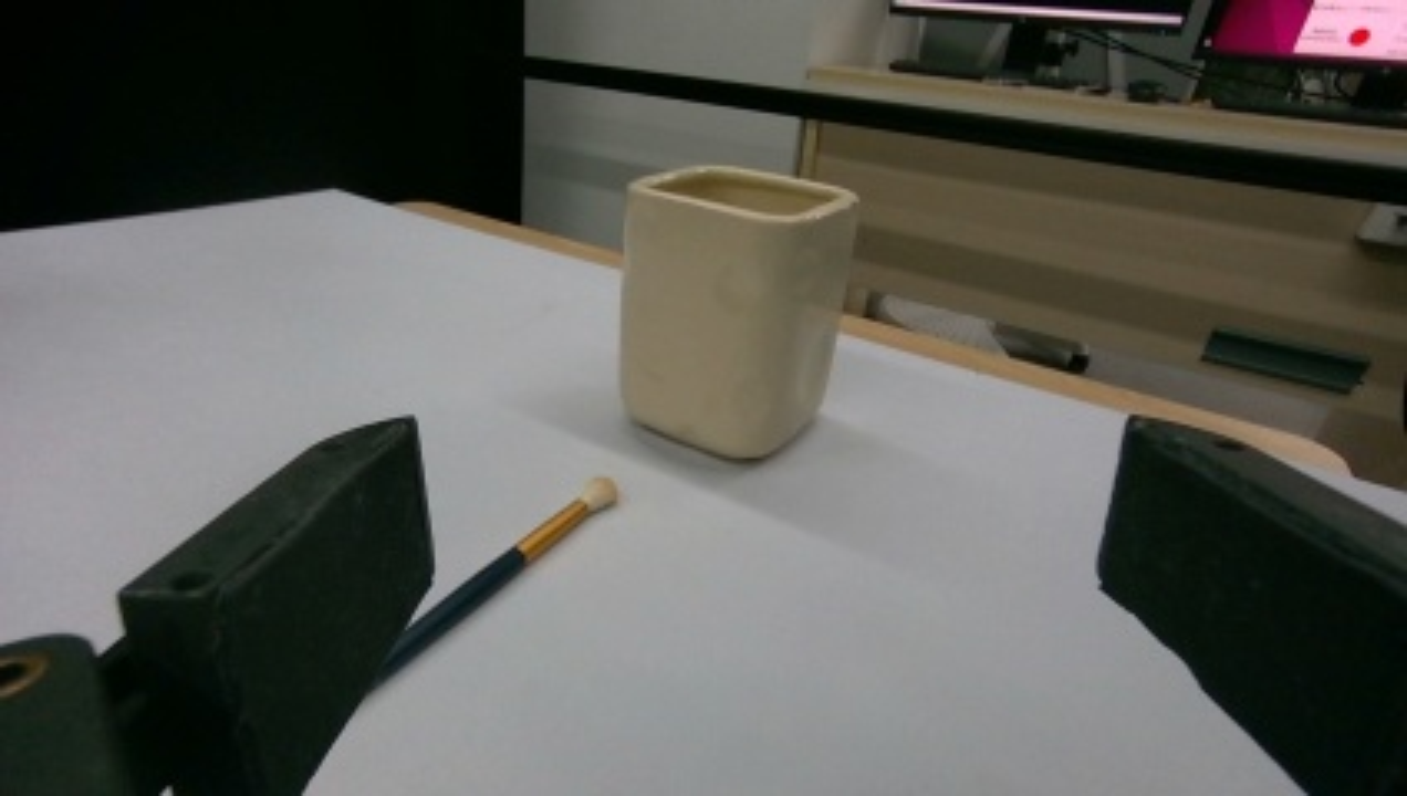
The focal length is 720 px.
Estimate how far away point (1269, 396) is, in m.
1.225
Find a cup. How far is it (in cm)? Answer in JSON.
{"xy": [741, 237], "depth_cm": 26.2}
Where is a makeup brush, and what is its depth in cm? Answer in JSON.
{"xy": [489, 578], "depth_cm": 22.6}
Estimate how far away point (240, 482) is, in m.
0.267
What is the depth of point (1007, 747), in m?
0.192
